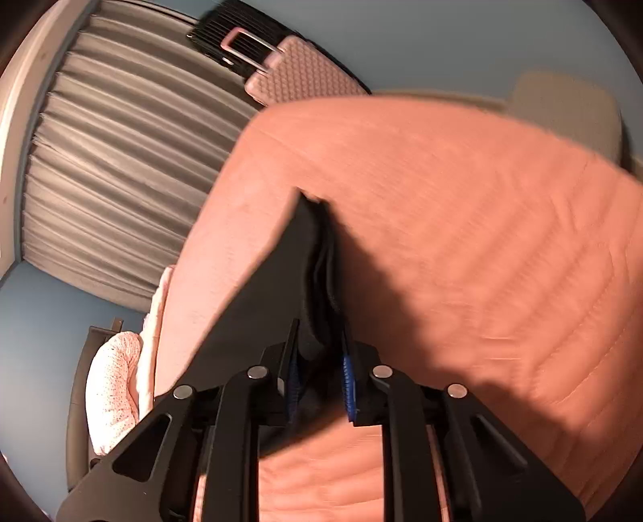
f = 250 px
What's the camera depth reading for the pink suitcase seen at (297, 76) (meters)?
1.03
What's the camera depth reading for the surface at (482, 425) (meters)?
0.05
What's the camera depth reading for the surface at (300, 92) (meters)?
1.10
